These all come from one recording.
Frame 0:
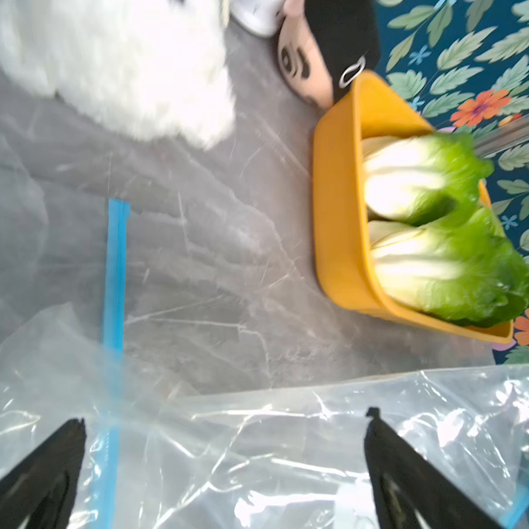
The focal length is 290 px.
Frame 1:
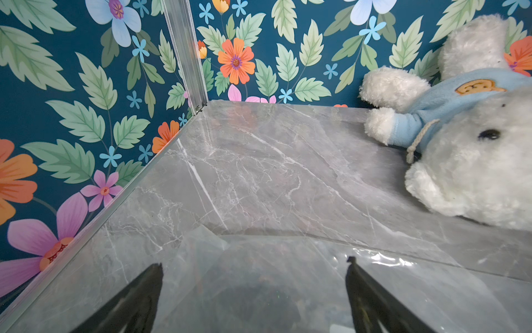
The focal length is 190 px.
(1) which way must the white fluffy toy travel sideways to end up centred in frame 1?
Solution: Left.
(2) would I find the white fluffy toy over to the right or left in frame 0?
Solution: Left.
